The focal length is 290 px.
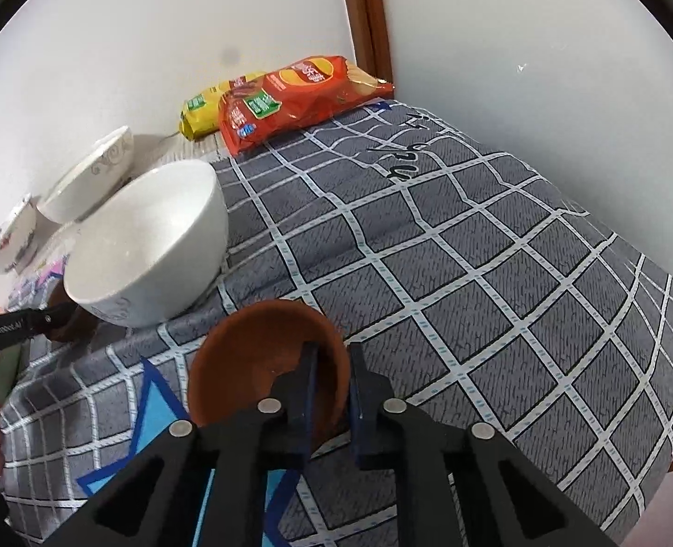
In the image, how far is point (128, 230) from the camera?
17.4cm

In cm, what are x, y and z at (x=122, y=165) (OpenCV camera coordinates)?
(-29.7, -15.2, 29.8)

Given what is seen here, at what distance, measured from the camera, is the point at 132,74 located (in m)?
0.306

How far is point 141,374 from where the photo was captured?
0.137 m

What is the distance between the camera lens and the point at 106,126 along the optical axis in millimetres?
339

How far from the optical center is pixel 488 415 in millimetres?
101

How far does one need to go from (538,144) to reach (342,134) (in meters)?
0.253

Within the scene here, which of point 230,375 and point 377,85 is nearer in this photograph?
point 230,375

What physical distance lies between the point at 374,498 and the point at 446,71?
50.5 cm

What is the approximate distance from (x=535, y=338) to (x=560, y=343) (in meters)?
0.016

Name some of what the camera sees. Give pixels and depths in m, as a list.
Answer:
- white bowl (149, 240): 0.181 m

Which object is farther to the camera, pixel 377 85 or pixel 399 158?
pixel 377 85

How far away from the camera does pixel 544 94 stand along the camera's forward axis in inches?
8.69

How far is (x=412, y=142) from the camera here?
0.224 m

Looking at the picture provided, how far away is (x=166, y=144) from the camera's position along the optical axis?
38.3 cm

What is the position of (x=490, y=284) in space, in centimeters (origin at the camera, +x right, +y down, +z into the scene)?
(8.4, 0.6, 14.0)

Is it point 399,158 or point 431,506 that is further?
point 399,158

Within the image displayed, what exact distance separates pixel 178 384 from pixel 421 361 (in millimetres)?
128
